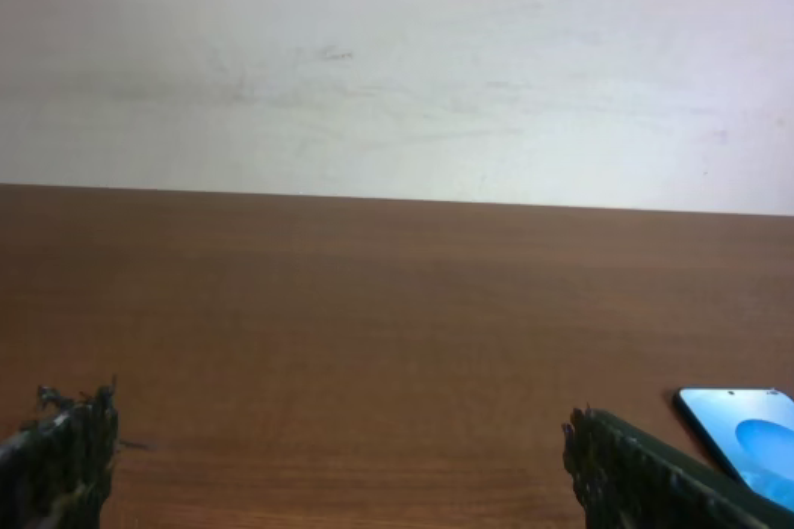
### If we only count the gripper's forward direction, how far is the phone from the fingertips?
Options: 9.2 centimetres | 14.6 centimetres | 23.0 centimetres
14.6 centimetres

### What vertical correction in the tool frame aligns the tool tip with the phone?
Options: 16.1 centimetres up | 16.1 centimetres down
16.1 centimetres down

### What direction, left or right, puts the gripper in line with the phone?
Options: left | right
right

